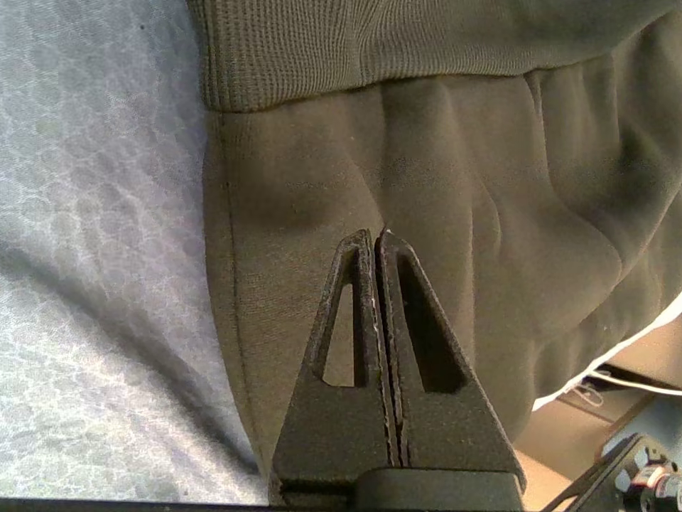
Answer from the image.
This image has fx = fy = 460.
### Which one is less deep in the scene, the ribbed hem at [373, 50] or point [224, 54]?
point [224, 54]

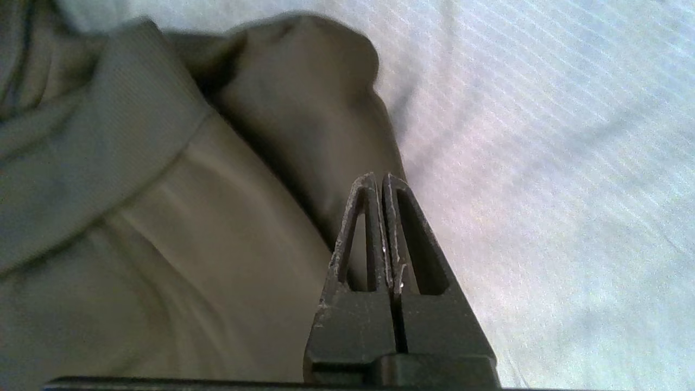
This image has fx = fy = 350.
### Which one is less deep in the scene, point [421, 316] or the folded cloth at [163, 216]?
point [421, 316]

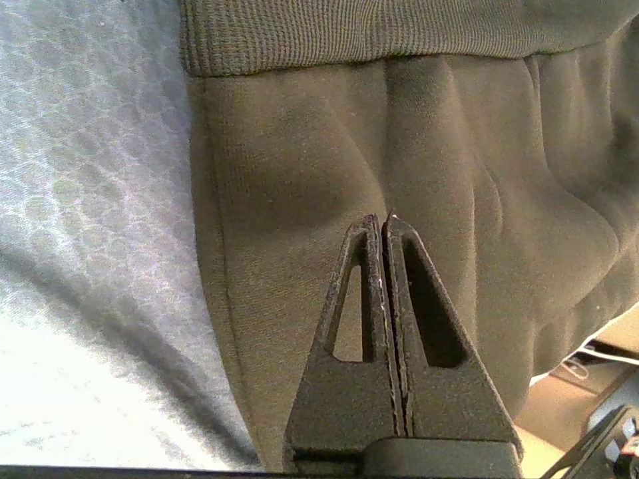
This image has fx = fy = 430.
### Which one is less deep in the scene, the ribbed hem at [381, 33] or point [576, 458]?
ribbed hem at [381, 33]

